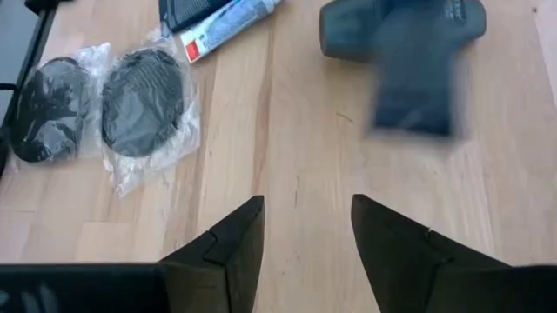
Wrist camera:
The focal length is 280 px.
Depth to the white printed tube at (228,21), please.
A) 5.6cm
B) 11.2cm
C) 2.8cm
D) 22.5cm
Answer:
D
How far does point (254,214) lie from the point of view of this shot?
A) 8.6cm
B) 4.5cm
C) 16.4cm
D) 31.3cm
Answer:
A
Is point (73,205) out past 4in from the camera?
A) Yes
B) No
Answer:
A
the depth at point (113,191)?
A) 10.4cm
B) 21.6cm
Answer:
B
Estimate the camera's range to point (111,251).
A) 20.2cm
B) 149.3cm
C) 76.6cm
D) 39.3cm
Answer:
A
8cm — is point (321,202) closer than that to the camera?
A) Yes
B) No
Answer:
B
